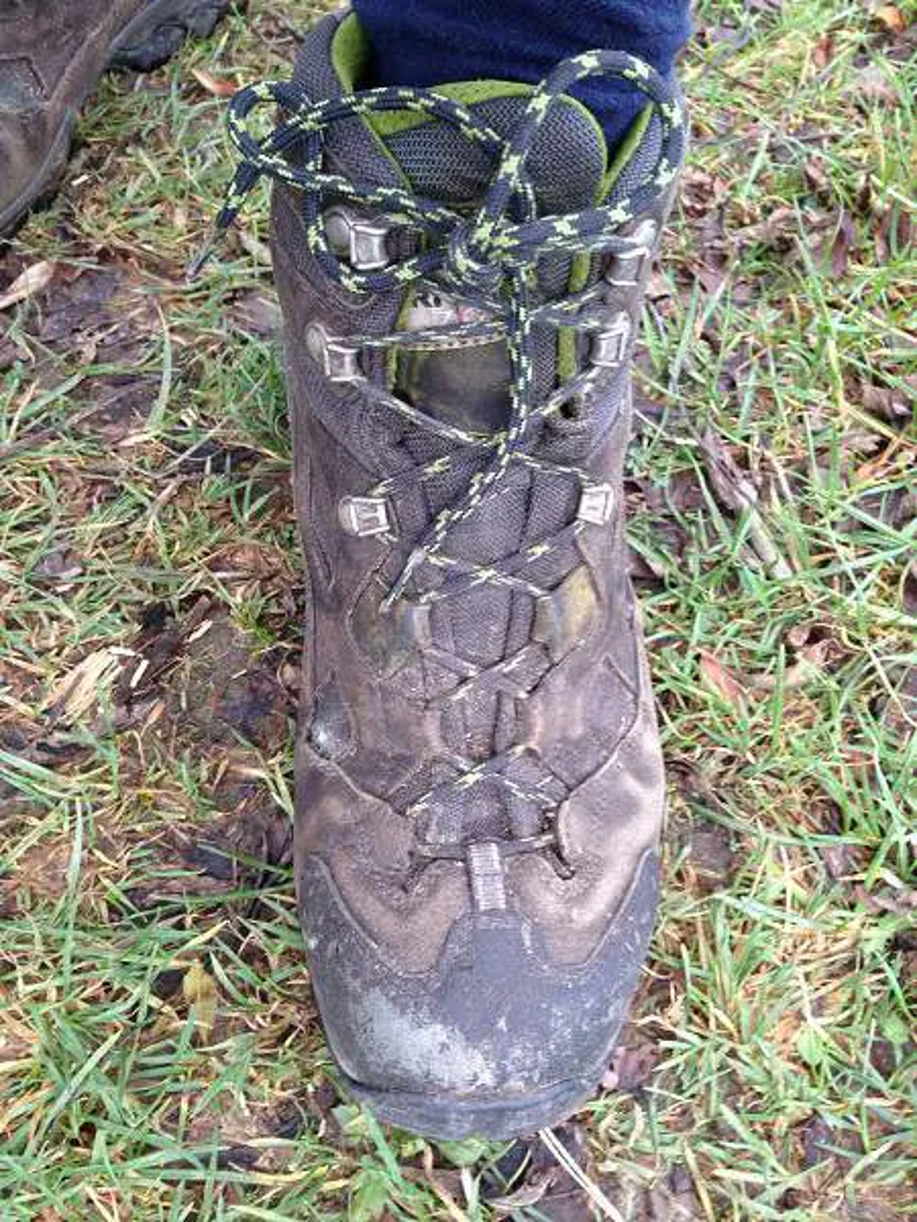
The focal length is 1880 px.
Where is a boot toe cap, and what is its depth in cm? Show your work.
Position in the image: (475, 1015)
Endpoints: (325, 1015), (626, 1011)
Span in pixels = sqrt((626 - 325)**2 + (1015 - 1011)**2) = 301 px
Physical span ~ 8.9 cm
Distance = focal length * physical span / span in pixels = 1880 * 8.9 / 301 = 55.6 cm
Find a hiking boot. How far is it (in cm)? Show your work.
Position in the image: (463, 571)
Endpoints: (447, 90), (488, 1133)
Span in pixels = sqrt((488 - 447)**2 + (1133 - 90)**2) = 1044 px
Physical span ~ 31.2 cm
Distance = focal length * physical span / span in pixels = 1880 * 31.2 / 1044 = 56.2 cm
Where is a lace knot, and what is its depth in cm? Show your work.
Position in the image: (469, 263)
Endpoints: (453, 229), (488, 296)
Span in pixels = sqrt((488 - 453)**2 + (296 - 229)**2) = 76 px
Physical span ~ 2.0 cm
Distance = focal length * physical span / span in pixels = 1880 * 2.0 / 76 = 49.5 cm
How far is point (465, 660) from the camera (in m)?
0.578
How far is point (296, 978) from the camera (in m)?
0.612
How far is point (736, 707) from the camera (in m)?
0.677
